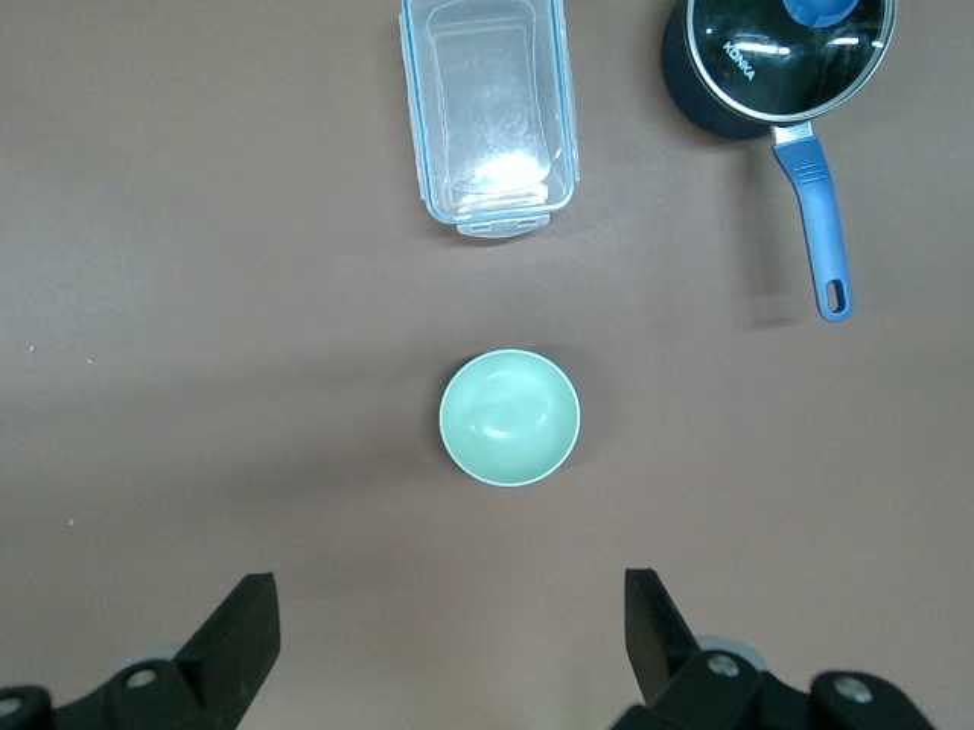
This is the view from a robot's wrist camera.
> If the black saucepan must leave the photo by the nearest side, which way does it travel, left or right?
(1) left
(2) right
2
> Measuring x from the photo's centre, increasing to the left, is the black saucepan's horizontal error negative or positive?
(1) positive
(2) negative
2
